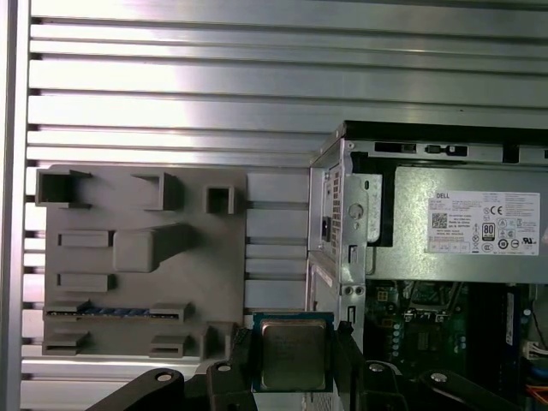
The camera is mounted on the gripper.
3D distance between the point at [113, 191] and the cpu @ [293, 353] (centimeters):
30.0
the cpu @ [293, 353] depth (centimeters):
15.3
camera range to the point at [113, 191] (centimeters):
37.3
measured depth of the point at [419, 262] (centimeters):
22.6
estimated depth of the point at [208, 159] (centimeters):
38.1
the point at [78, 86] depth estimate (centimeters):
38.0
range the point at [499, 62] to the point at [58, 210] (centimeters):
52.7
